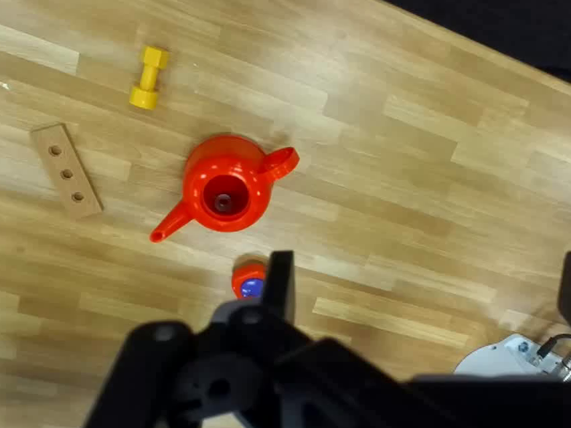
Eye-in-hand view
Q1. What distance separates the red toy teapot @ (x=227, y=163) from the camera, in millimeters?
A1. 541 mm

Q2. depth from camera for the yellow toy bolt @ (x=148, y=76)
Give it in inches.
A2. 22 in

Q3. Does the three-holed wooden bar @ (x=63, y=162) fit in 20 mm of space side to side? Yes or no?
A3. no

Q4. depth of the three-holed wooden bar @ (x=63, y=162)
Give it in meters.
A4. 0.58 m

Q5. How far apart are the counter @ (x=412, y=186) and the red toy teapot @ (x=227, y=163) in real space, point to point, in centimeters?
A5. 26 cm

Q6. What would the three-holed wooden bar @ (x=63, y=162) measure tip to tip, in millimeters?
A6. 117 mm

